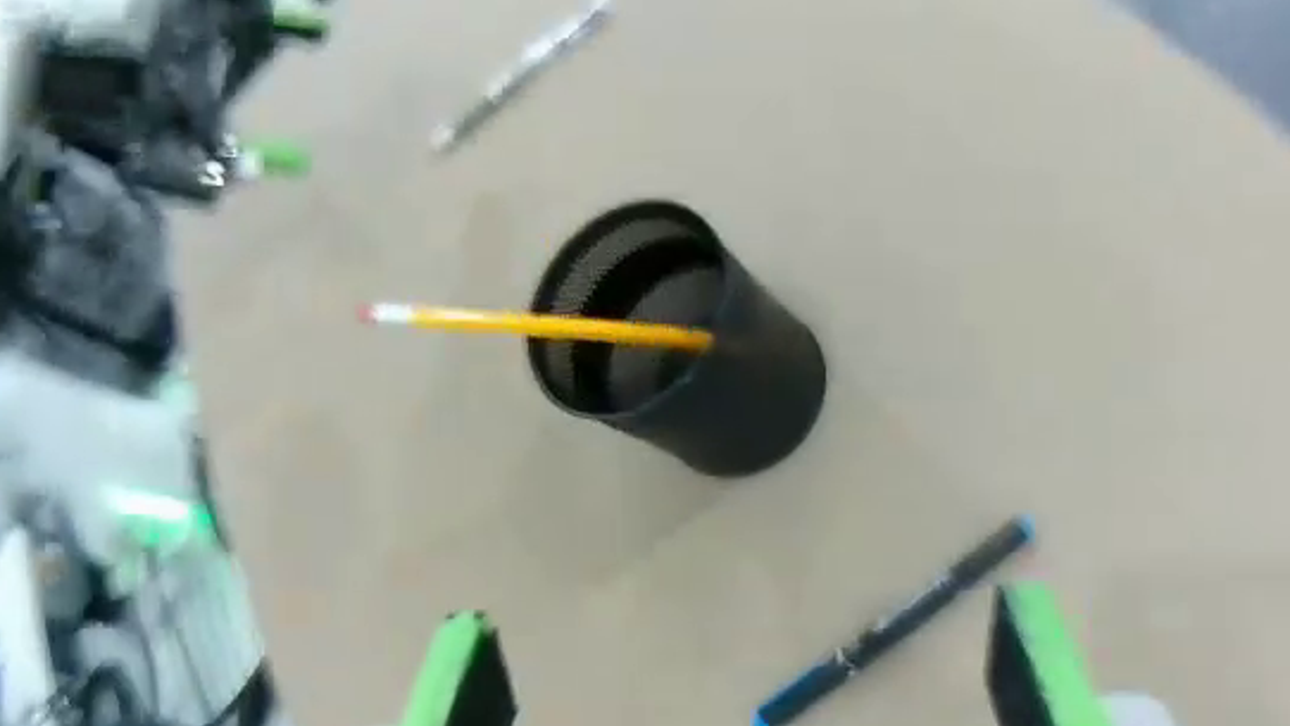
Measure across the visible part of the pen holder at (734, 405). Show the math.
Physical size ≈ 12.0 cm
Edge pixels: (564, 247), (777, 461)
Apparent size = √((777 − 564)² + (461 − 247)²) = 302 px
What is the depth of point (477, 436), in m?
0.430
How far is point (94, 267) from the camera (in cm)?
261.5
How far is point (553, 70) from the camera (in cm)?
48.5
